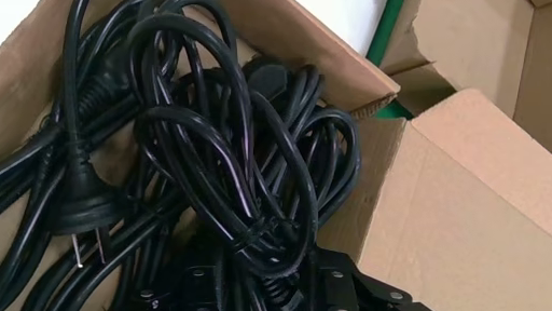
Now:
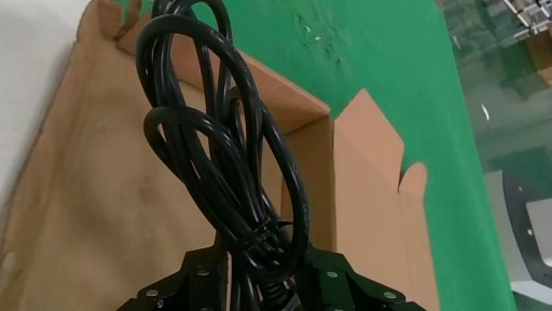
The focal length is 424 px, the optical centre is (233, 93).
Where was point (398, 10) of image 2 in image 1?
out of view
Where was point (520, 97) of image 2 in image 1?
out of view
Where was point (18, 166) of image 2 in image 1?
out of view
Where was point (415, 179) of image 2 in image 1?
out of view
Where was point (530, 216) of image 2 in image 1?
out of view
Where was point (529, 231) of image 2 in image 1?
out of view
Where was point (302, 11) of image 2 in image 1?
out of view
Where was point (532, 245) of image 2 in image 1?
out of view
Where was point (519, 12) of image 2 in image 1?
out of view
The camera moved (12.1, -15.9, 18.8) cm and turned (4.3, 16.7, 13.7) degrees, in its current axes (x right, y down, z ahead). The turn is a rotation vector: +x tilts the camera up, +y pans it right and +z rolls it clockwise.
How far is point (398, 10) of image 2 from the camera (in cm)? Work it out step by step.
In image 1: out of view, so can't triangulate
Depth by eye ≈ 67.5 cm
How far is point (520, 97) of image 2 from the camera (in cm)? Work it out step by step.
In image 1: out of view, so can't triangulate
Depth by eye ≈ 371.9 cm
